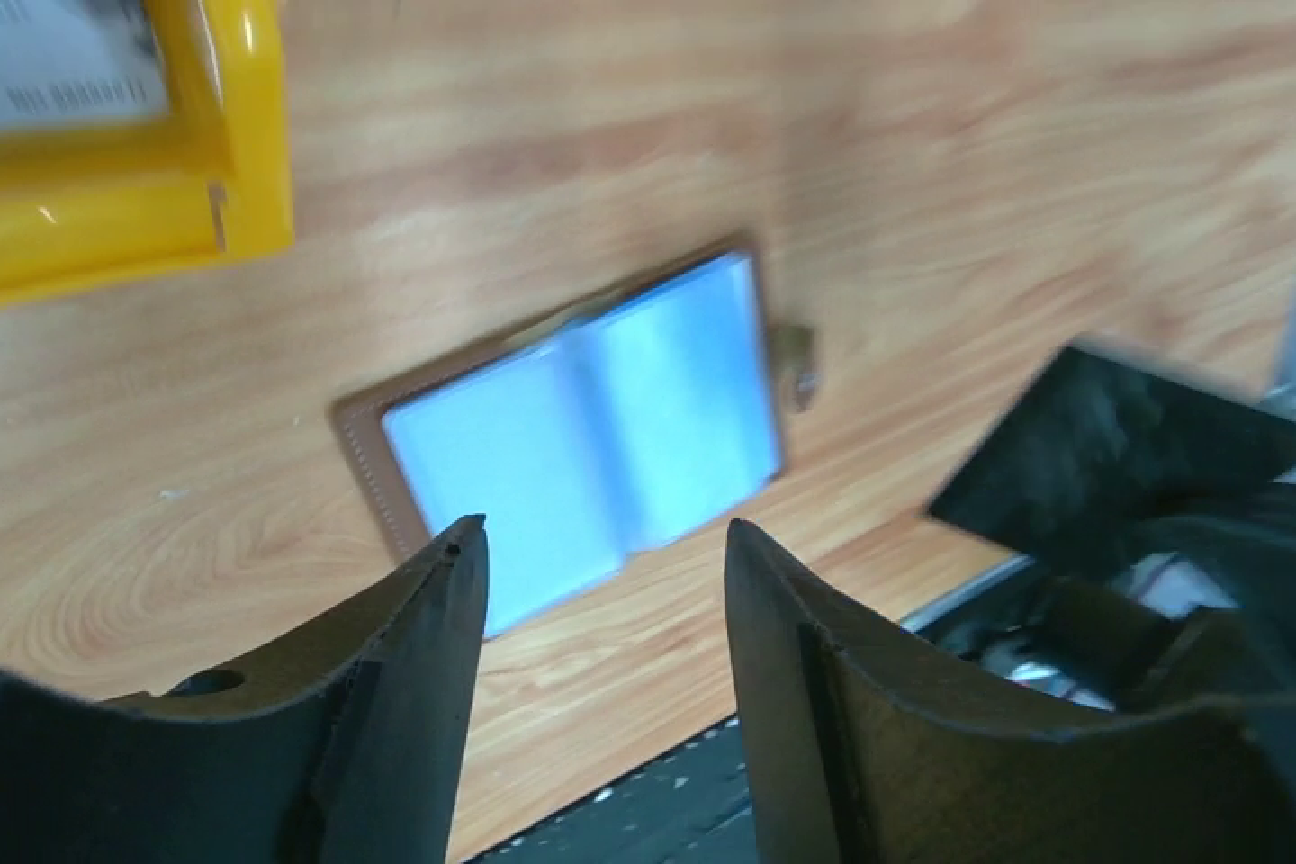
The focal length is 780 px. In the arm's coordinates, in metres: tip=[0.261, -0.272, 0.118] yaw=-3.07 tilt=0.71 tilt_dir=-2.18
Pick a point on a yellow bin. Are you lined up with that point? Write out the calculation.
Yellow bin: pixel (51, 234)
Where the gripper would land, going straight down: (441, 388)
Gap right in the picture ~ -0.086 m
Gap up in the picture ~ 0.051 m
Picture right, in the arm's axes = (cos(yaw), sin(yaw)) = (cos(-3.07), sin(-3.07)) = (-0.997, -0.072)
Picture up, in the arm's axes = (-sin(yaw), cos(yaw)) = (0.072, -0.997)
Move = gap right * picture right + gap up * picture up = -0.086 * (-0.997, -0.072) + 0.051 * (0.072, -0.997) = (0.089, -0.045) m
New position = tip + move = (0.261, -0.272) + (0.089, -0.045) = (0.350, -0.317) m
Length of the move = sqrt(0.089**2 + (-0.045)**2) = 0.100 m
Lined up (within 0.02 m)? 0.100 >= 0.02, so no
